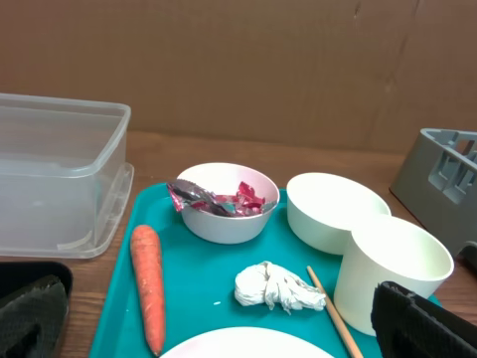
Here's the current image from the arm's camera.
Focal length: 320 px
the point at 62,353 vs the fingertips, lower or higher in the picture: lower
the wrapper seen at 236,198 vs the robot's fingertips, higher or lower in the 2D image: higher
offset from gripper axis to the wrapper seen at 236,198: 1.6 centimeters right / 9.7 centimeters down
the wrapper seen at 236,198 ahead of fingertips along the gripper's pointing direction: 23.2 centimeters
